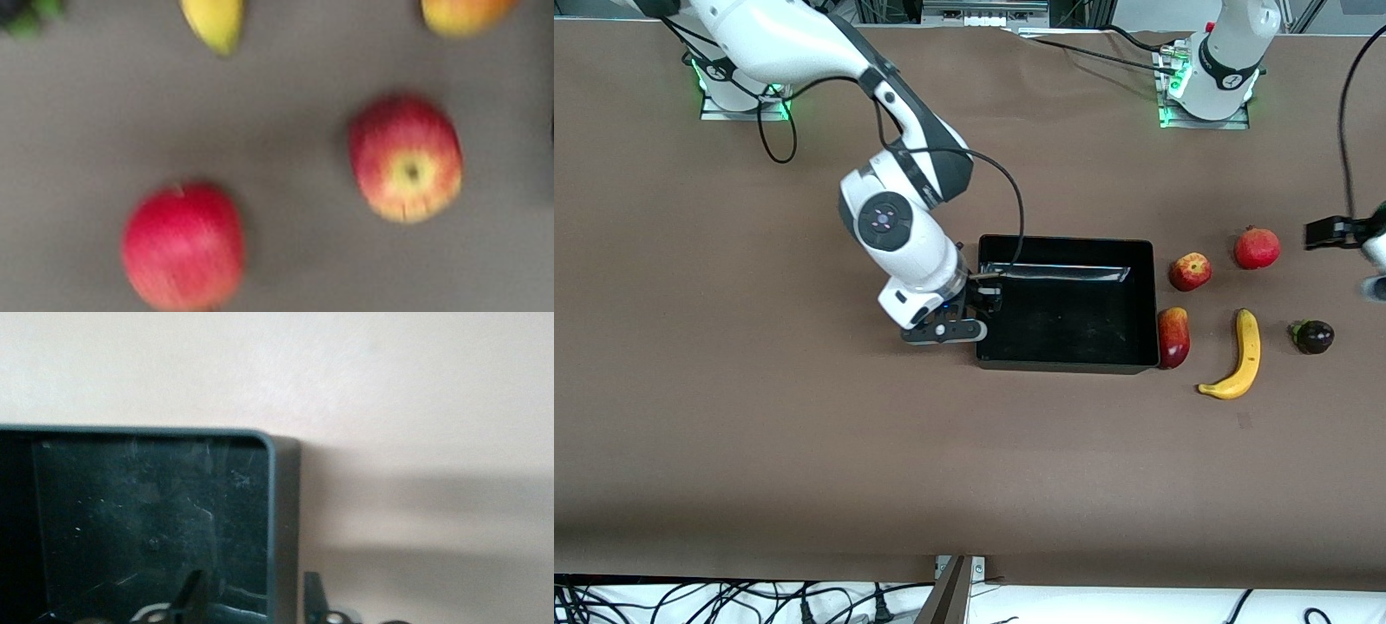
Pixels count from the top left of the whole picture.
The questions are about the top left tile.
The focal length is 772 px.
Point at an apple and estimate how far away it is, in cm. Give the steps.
Position in the image: (406, 156)
Endpoints: (381, 100), (431, 215)
Span in pixels = √((431 - 381)² + (215 - 100)²) = 125 px
Actual span ≈ 7.3 cm
Depth = focal length × actual span / span in pixels = 772 × 7.3 / 125 = 45.1 cm
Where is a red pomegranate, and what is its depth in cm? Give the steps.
Position in the image: (185, 245)
Endpoints: (122, 248), (245, 248)
Span in pixels = 245 - 122 = 123 px
Actual span ≈ 7.5 cm
Depth = focal length × actual span / span in pixels = 772 × 7.5 / 123 = 47.1 cm
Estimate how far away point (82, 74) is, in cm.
47.7
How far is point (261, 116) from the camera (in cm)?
48.8
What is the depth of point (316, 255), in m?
0.531
